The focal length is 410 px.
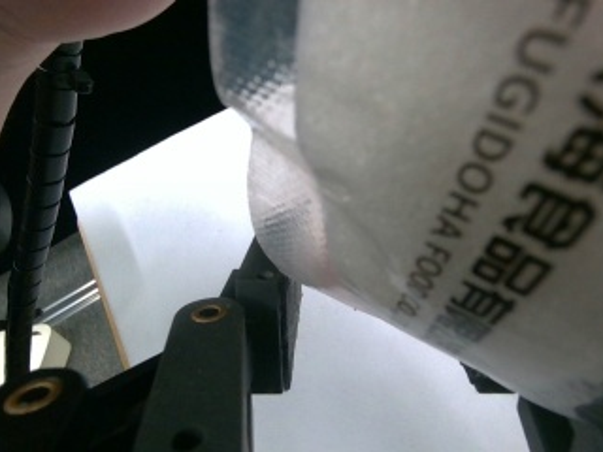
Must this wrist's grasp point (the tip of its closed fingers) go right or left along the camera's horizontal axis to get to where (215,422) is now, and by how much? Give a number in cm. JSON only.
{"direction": "left", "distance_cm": 2.9}

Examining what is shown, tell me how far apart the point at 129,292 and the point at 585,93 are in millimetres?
307

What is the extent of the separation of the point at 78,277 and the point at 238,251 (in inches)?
47.11

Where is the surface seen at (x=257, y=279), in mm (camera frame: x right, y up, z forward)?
(-9, -11, 86)

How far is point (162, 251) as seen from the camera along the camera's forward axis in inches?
12.37

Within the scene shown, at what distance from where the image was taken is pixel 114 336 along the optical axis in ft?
0.922

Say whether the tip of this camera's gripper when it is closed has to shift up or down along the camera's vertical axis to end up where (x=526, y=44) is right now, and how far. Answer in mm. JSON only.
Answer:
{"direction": "up", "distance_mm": 23}

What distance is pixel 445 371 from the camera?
8.01 inches

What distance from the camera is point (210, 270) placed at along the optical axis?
0.290 metres

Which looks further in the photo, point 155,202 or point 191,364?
point 155,202

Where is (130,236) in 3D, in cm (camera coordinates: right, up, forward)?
(-13.4, -0.8, 33.5)

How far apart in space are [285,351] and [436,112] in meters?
0.061

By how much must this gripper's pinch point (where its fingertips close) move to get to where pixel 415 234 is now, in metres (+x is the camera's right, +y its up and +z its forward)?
(-0.003, 0.005, -0.059)

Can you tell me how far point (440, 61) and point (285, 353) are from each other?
0.216 ft

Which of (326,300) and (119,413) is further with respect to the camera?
(326,300)

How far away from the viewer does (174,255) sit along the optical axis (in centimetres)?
30.9

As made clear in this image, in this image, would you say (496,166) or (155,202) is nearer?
(496,166)

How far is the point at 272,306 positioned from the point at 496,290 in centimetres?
4.7

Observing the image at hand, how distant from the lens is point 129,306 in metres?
0.291

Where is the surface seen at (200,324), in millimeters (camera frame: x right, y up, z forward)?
(-18, -17, 74)

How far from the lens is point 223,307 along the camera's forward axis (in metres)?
0.079

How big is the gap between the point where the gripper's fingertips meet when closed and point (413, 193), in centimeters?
6.3

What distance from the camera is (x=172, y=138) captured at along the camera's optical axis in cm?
40.7

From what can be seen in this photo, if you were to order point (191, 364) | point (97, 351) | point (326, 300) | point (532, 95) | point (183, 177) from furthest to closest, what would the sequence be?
point (97, 351) → point (183, 177) → point (326, 300) → point (191, 364) → point (532, 95)

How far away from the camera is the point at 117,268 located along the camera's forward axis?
0.316 meters

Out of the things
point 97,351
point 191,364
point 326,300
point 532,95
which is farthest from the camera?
point 97,351

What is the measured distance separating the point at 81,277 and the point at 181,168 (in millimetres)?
1100
